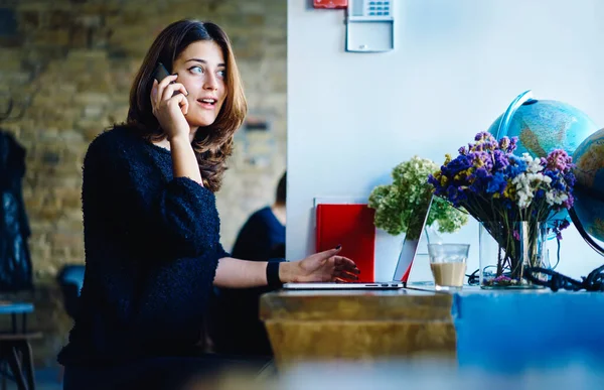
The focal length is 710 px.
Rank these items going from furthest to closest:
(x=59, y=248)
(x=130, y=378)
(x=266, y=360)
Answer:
(x=59, y=248) → (x=266, y=360) → (x=130, y=378)

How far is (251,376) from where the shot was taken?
1.35 meters

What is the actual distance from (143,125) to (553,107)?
1052mm

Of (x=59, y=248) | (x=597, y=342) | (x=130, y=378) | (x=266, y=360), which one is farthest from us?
(x=59, y=248)

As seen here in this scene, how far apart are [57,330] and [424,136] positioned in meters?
4.59

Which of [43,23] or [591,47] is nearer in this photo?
[591,47]

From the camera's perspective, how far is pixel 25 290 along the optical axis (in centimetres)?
583

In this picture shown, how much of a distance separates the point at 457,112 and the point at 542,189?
2.79 feet

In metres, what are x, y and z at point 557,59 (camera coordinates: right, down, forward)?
(0.79, -0.42, 2.21)

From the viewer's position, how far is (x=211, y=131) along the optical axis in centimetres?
205

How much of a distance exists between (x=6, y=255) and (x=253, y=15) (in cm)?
278

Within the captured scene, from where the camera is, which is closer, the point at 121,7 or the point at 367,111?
the point at 367,111

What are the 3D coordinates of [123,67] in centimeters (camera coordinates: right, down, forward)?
(-149, -107, 595)

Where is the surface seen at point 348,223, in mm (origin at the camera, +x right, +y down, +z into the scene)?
(144, 87, 2191)

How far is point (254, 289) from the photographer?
3.34 meters

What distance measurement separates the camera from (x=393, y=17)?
220 cm

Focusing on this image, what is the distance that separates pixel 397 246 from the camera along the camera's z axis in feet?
7.27

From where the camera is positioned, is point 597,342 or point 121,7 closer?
point 597,342

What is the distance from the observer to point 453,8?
2.22 metres

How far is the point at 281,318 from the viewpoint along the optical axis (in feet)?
3.51

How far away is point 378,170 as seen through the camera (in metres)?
2.21

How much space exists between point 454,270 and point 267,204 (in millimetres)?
4470

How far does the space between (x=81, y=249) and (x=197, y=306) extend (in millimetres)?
4528
